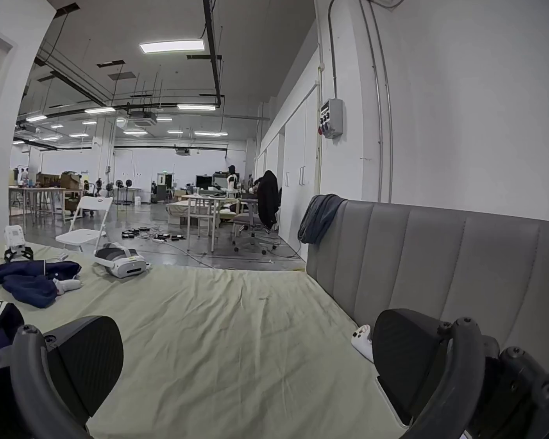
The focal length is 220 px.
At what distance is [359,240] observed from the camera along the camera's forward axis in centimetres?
67.6

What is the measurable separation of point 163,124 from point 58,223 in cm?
382.7

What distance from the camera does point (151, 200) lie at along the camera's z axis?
533.8 centimetres

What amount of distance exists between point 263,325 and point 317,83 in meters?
2.937

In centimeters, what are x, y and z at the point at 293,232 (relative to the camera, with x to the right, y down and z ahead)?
(31.0, 21.7, 357.3)

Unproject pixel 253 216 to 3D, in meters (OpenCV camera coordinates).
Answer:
(-0.307, -0.036, 3.182)

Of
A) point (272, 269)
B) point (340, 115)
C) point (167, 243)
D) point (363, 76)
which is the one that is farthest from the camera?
point (167, 243)

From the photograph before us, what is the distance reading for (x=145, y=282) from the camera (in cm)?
74.8

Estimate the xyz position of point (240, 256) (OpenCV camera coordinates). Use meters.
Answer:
(-0.448, 0.497, 2.963)

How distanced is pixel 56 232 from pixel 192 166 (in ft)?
12.290

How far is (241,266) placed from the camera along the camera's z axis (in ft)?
8.357

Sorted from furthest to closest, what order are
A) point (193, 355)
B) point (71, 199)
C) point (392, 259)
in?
point (71, 199) → point (392, 259) → point (193, 355)

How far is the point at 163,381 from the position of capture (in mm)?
327

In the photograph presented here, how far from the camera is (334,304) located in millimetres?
772

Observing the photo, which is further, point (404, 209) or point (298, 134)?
point (298, 134)

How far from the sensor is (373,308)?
56.3cm

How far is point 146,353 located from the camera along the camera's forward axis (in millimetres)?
391

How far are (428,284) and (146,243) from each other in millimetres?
3351

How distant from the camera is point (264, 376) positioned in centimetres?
40.1

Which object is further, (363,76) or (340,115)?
(340,115)

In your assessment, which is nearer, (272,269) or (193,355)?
(193,355)

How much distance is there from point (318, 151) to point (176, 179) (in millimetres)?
4253

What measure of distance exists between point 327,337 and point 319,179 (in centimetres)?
227.7
